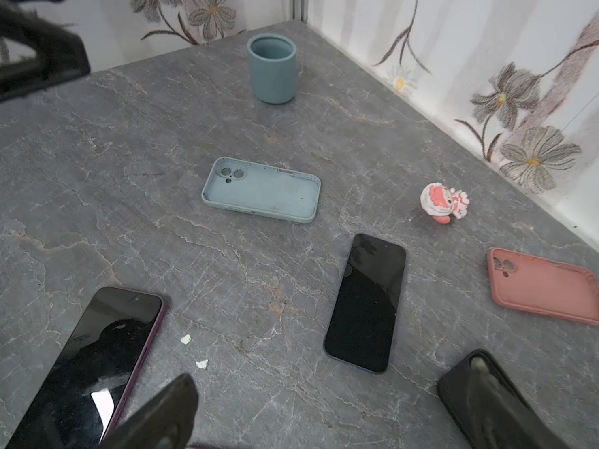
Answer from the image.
Q1. If the hand sits mid-frame, which side of it, left or right, has less room to spare because of the pink case at column 540, row 286?
A. right
B. left
A1. A

Q2. Compared with the spot now at the image centre, does the pink case at column 540, row 286 slip out of the picture later or earlier when the camera turns right?
A. later
B. earlier
A2. A

